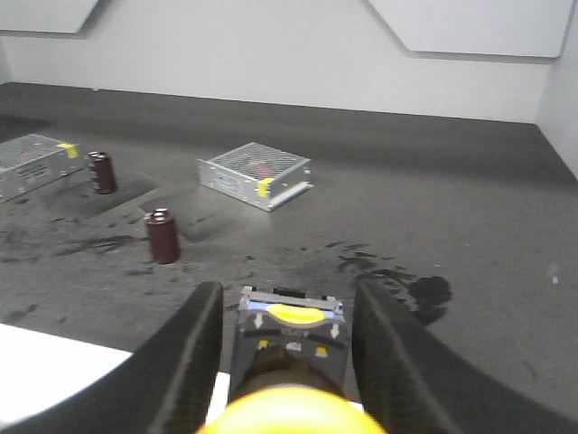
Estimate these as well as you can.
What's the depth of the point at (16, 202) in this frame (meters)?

That's 0.582 meters.

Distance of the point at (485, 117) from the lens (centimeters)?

Looks like 90.7 centimeters.

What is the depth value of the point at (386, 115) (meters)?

I'd estimate 0.927 meters.

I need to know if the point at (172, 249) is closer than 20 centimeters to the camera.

No.

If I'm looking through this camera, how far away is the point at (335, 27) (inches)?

The depth is 34.9 inches.

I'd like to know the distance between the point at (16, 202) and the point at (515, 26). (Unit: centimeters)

Looks like 84.0 centimeters.

